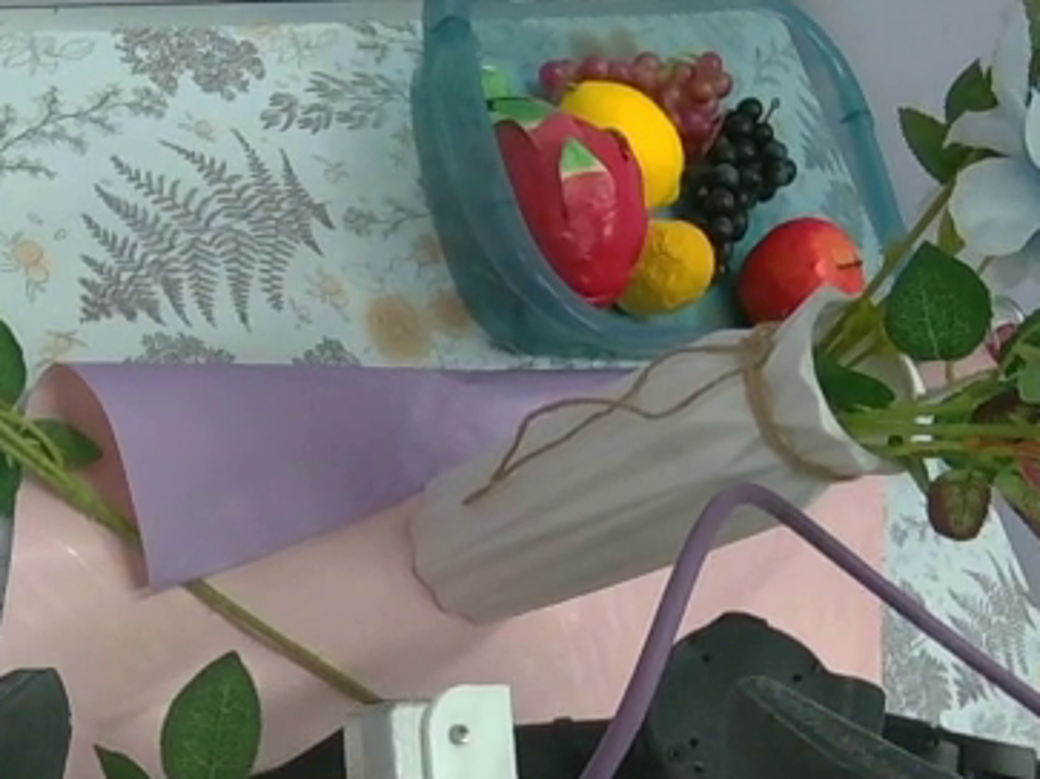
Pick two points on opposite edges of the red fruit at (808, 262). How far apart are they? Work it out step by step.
Physical size ≈ 7.6 cm
Opposite edges: (738, 287), (854, 246)
Size in the image = √((854 − 738)² + (287 − 246)²) = 123 px
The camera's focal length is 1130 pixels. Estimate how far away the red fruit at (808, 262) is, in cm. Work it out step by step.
Distance = focal length × physical size / size in the image = 1130 × 7.6 / 123 = 69.8 cm
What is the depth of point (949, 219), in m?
0.346
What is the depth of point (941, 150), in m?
0.366
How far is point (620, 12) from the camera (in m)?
0.746
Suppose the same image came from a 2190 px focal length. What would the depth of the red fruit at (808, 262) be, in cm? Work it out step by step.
Distance = focal length × physical size / size in the image = 2190 × 7.6 / 123 = 135.3 cm
